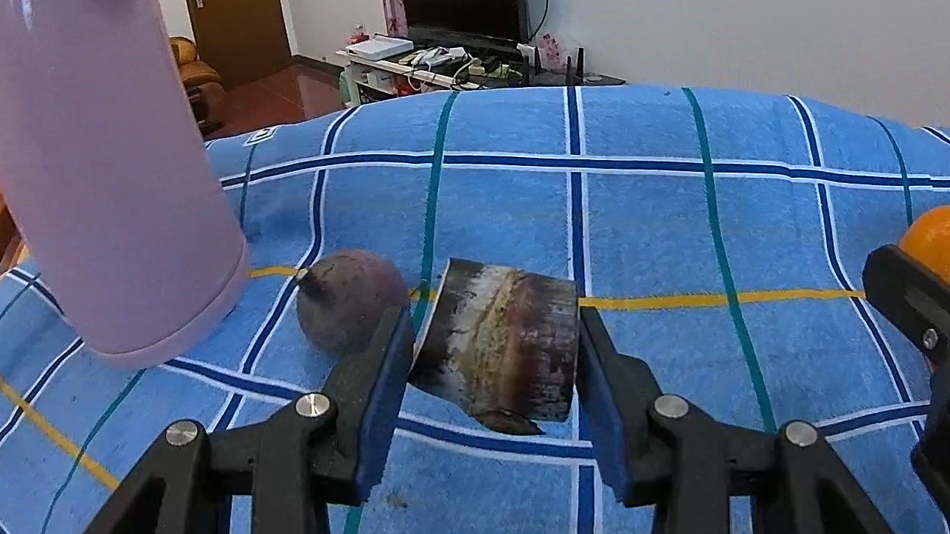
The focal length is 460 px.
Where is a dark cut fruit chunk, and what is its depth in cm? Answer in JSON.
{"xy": [501, 344], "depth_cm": 9.5}
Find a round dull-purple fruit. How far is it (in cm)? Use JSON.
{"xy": [350, 299], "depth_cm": 17.3}
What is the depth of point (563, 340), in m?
0.095
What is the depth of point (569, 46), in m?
1.531
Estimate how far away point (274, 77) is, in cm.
382.7
